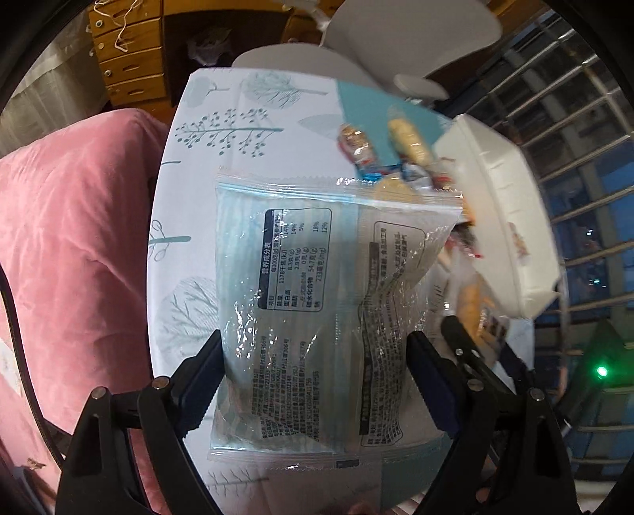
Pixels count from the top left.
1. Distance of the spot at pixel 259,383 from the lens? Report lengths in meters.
0.091 meters
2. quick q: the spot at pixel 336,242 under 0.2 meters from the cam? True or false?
true
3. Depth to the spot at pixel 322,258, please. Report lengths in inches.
3.8 inches
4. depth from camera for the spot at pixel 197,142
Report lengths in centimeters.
22.9 centimeters
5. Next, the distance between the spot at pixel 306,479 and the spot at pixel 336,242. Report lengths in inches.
10.0 inches
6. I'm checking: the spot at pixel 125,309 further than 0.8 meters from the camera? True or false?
false
